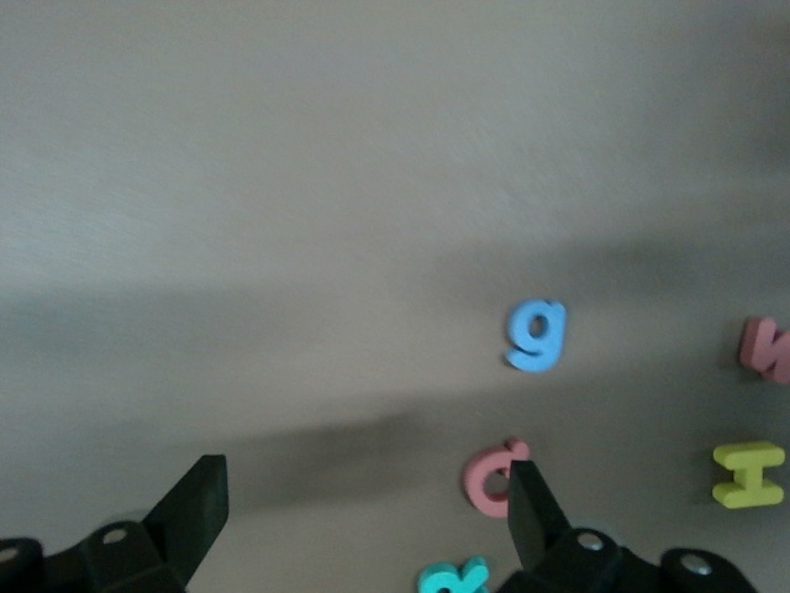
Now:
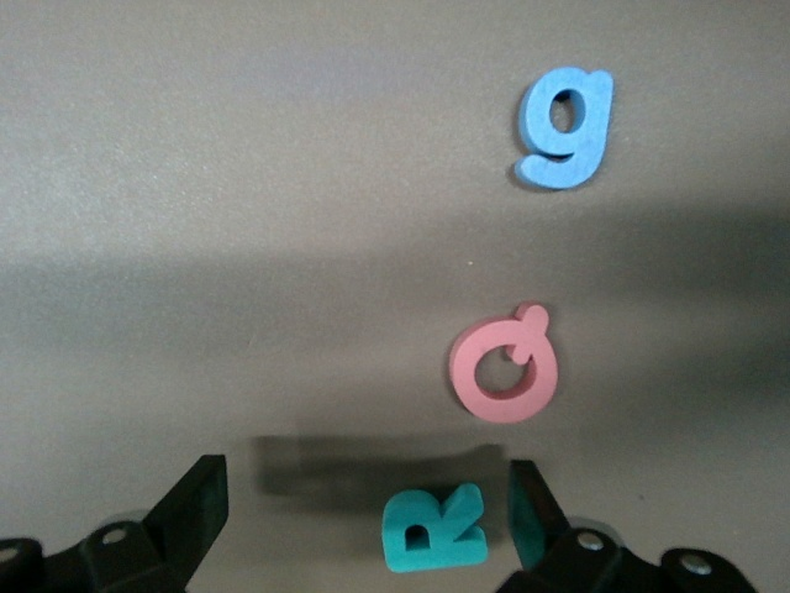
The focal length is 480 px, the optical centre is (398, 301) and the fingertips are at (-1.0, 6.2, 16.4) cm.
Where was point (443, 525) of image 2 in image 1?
[462, 586]
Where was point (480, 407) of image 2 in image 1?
[487, 507]
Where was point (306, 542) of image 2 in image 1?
out of view
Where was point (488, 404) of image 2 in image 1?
[492, 505]
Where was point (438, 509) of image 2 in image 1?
[458, 576]
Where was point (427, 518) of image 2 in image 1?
[450, 582]
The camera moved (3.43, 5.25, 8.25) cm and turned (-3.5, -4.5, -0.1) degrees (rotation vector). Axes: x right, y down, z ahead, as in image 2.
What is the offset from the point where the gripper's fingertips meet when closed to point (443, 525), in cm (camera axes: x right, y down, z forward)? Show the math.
Match in image 1: (462, 586)
Lens distortion: small
Corrected for the turn = (462, 586) rotated by (3.5, 4.5, 0.1) degrees = (498, 551)
Parallax in x = 498 − 443 = 55 px
Pixels from centre = 498 − 398 = 100 px
Depth = (focal length × move right − pixels from centre × move ahead) / parallax = (480 × 3.43 − 100 × 8.25) / 55 = (1646.4 − 825) / 55 = 821.4 / 55 = 14.9 cm
Right of the camera = (x − centre x) × depth / focal length = (443 − 398) × 14.9 / 480 = 1.4 cm
Down from the camera = (y − centre y) × depth / focal length = (525 − 301) × 14.9 / 480 = 7.0 cm
Offset = (right, down, depth) − fingertips = (1.4, 7.0, 14.9) − (-1.0, 6.2, 16.4) = (2.4, 0.8, -1.5) cm
Between the fingers? maybe
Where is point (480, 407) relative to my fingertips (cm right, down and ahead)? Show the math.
Match in image 1: (487, 507)
Lens distortion: small
Corrected for the turn = (487, 507) rotated by (3.5, 4.5, 0.1) degrees = (524, 477)
Parallax in y = 477 − 407 = 70 px
Pixels from centre = 477 − 301 = 176 px
Depth = (focal length × move down − pixels from centre × move ahead) / parallax = (480 × 5.25 − 176 × 8.25) / 70 = (2520 − 1452) / 70 = 1068 / 70 = 15.3 cm
Right of the camera = (x − centre x) × depth / focal length = (480 − 398) × 15.3 / 480 = 2.6 cm
Down from the camera = (y − centre y) × depth / focal length = (407 − 301) × 15.3 / 480 = 3.4 cm
Offset = (right, down, depth) − fingertips = (2.6, 3.4, 15.3) − (-1.0, 6.2, 16.4) = (3.6, -2.8, -1.1) cm
Between the fingers? no
